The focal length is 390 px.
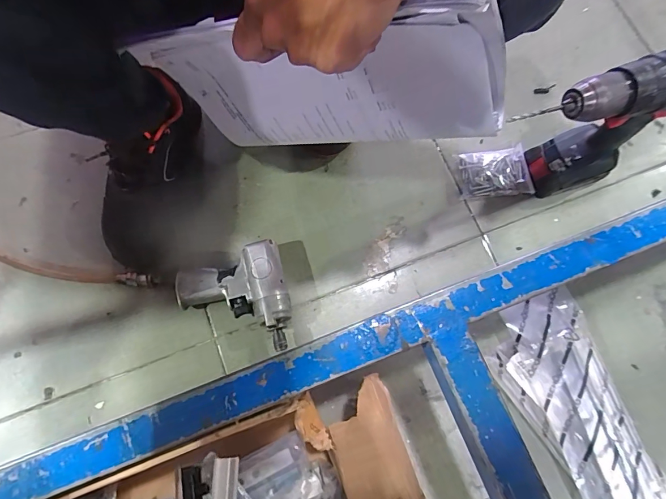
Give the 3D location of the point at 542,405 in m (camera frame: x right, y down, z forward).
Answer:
(0.255, 0.190, 0.479)

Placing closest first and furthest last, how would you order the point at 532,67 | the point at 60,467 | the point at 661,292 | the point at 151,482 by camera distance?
the point at 60,467, the point at 151,482, the point at 661,292, the point at 532,67

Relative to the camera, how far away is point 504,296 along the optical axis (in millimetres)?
357

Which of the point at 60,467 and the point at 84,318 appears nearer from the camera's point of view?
the point at 60,467

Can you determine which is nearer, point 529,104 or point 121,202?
point 121,202

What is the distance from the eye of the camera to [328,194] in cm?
58.0

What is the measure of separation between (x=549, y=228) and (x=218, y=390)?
48.3 cm

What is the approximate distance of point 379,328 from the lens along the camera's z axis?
350 mm

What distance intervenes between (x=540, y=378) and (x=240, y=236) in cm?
43.6

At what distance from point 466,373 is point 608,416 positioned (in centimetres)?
26.2

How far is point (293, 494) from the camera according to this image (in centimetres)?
45.1

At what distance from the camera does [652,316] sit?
535 mm

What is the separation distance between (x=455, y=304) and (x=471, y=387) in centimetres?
7.2

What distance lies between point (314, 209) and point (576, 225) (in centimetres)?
36.4

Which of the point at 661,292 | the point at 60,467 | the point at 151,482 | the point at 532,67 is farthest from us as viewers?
the point at 532,67

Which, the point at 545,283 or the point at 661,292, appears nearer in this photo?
the point at 545,283

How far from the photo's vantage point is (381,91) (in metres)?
0.349

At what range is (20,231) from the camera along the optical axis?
0.558 metres

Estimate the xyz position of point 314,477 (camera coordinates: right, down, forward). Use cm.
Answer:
(-2.3, 27.1, 46.7)

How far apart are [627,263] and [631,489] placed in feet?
0.938

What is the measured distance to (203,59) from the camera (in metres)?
0.365

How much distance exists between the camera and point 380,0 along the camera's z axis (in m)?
0.200

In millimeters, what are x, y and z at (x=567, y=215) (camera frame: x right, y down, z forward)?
(335, -49, 563)
